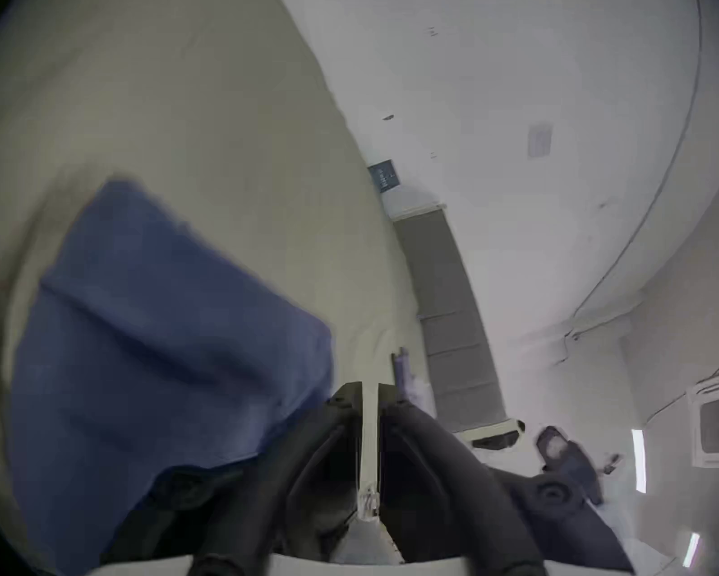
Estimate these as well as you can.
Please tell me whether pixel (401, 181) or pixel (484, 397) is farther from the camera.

Pixel (401, 181).

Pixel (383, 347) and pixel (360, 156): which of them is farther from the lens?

Pixel (360, 156).

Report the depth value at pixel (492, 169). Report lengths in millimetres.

1216 mm.

